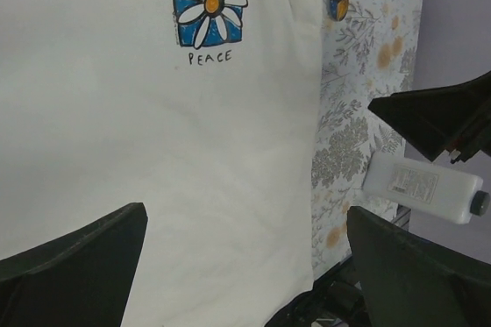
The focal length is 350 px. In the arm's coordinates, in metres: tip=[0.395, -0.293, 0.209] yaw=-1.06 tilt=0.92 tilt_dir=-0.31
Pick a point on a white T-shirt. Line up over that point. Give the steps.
White T-shirt: pixel (152, 81)
Spot straight below the gripper: (90, 142)
Error right in the picture ≈ 0.056 m
Error up in the picture ≈ 0.045 m
Picture right, in the arm's axes = (cos(yaw), sin(yaw)) = (cos(-1.06), sin(-1.06)) = (0.489, -0.872)
Picture up, in the arm's axes = (-sin(yaw), cos(yaw)) = (0.872, 0.489)
Move = error right · picture right + error up · picture up = 0.056 · (0.489, -0.872) + 0.045 · (0.872, 0.489) = (0.067, -0.027) m
New position = tip + move = (0.395, -0.293) + (0.067, -0.027) = (0.462, -0.320) m
Distance to move = √(0.067² + (-0.027)²) = 0.072 m
Lined up before the move (within 0.02 m)? 0.072 ≥ 0.02, so no
